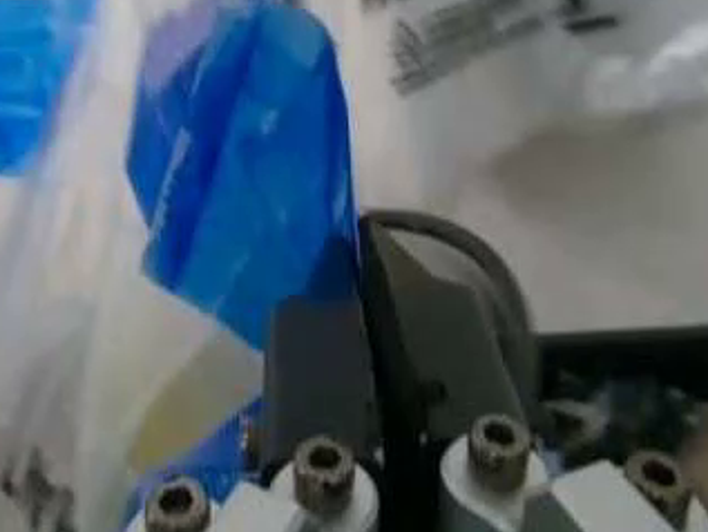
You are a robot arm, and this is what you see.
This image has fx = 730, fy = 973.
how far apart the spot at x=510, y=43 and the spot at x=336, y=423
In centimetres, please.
roughly 41.8 cm

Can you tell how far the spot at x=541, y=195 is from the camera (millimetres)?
roughly 553 mm

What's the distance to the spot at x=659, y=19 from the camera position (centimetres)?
roughly 46.6 cm

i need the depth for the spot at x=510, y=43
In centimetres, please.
roughly 48.1 cm

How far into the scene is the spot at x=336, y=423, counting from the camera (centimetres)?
roughly 9.5 cm

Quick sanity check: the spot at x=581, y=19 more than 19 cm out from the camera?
yes

